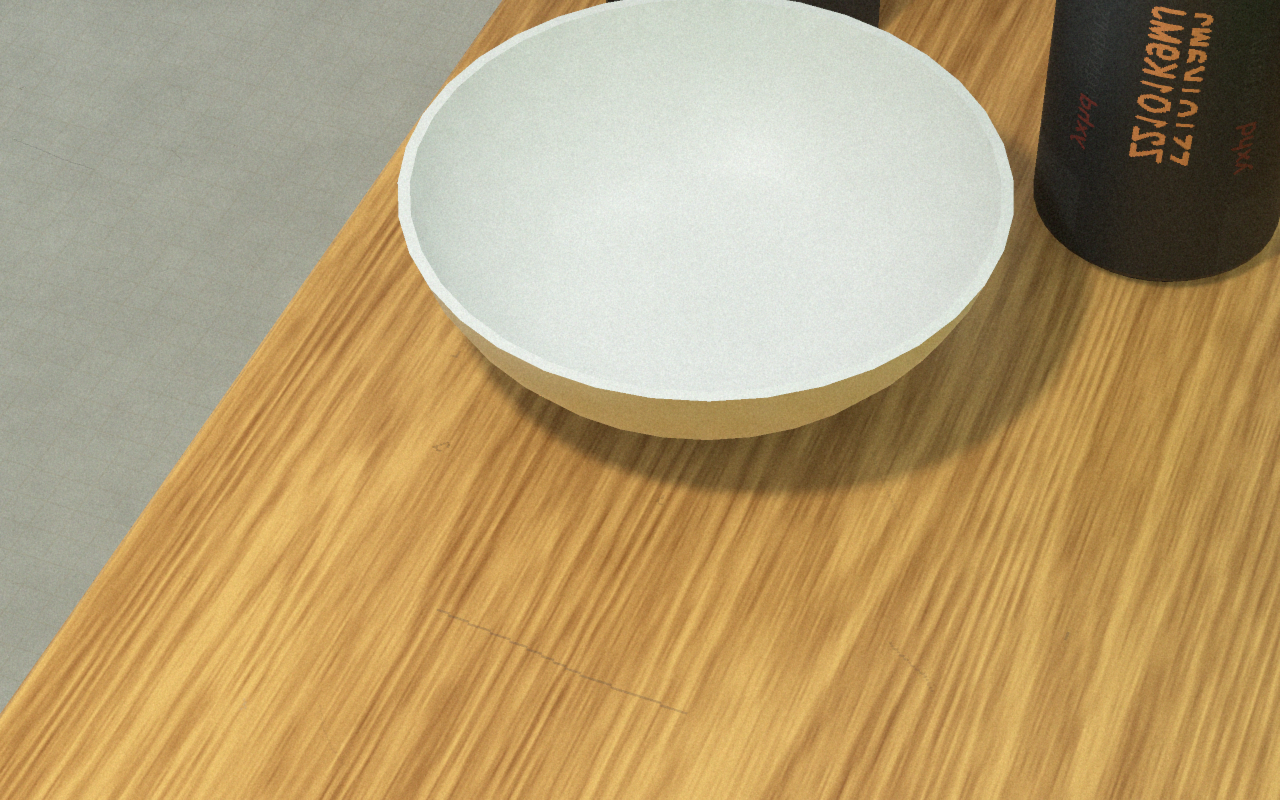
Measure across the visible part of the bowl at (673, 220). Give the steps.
Real size ≈ 14.9 cm
Edge pixels: (400, 220), (1011, 220)
Size in pixels = 1011 - 400 = 611 px
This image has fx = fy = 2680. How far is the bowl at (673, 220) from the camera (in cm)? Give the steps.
Depth = focal length × real size / size in pixels = 2680 × 14.9 / 611 = 65.4 cm
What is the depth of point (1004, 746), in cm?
60.3
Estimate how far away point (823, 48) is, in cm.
71.4
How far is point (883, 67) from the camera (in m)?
0.706
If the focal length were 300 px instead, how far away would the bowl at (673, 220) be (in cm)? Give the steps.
Depth = focal length × real size / size in pixels = 300 × 14.9 / 611 = 7.3 cm
